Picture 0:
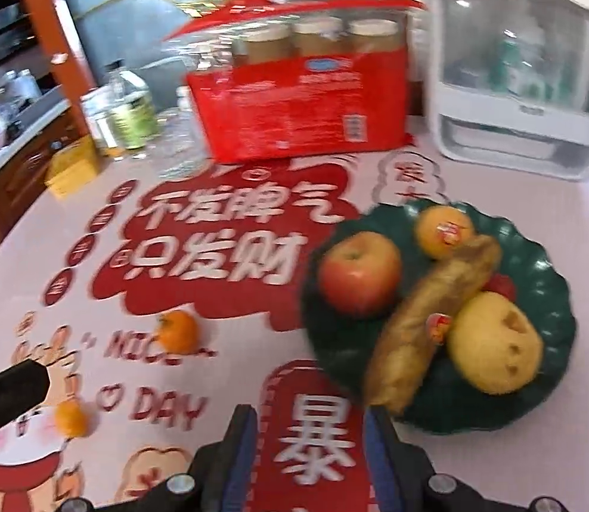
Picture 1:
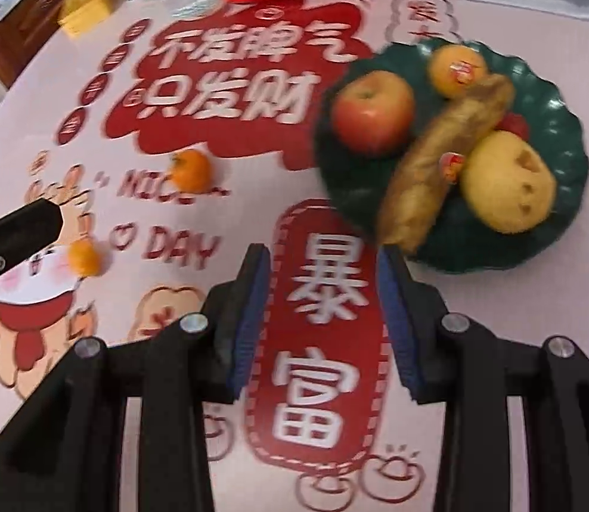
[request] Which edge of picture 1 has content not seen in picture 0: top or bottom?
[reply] bottom
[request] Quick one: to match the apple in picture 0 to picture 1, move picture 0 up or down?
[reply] up
